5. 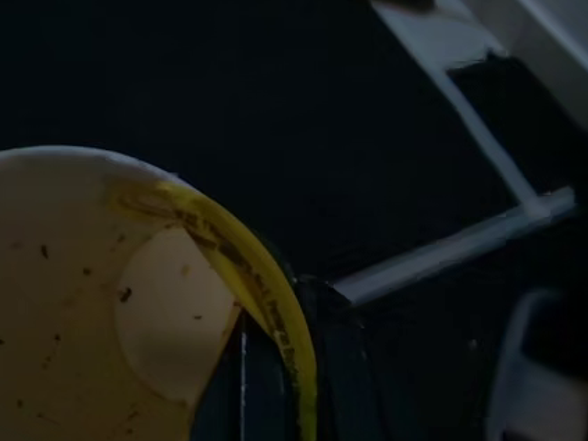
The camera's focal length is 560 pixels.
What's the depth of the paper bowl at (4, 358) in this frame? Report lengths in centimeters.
Approximately 12.9 cm
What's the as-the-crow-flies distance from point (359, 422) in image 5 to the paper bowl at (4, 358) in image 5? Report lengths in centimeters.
Approximately 9.7 cm
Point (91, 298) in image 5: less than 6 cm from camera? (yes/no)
No
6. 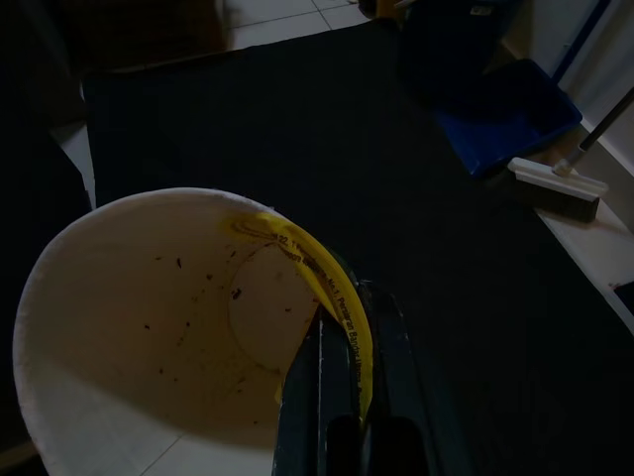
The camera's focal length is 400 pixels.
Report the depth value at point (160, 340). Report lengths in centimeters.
Approximately 12.9 cm
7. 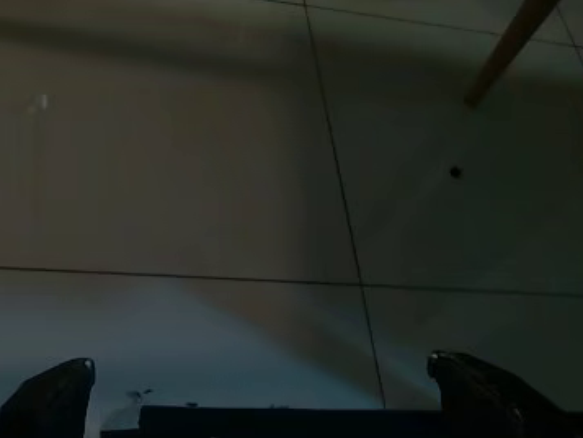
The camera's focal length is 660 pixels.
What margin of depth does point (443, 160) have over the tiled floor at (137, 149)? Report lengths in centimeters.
Approximately 15.6 cm
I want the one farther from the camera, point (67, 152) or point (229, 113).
Point (229, 113)
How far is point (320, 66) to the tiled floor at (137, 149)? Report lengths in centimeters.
Approximately 32.5 cm
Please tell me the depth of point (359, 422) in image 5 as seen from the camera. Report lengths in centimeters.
Approximately 7.0 cm
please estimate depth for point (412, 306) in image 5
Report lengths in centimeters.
Approximately 57.9 cm
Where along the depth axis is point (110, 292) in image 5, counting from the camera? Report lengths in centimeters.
Approximately 15.1 cm
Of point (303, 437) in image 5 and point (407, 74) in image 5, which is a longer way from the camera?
Point (407, 74) in image 5
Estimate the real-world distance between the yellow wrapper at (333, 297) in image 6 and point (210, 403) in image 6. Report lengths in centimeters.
Approximately 8.4 cm
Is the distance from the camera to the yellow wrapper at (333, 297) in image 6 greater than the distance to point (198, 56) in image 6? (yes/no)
No
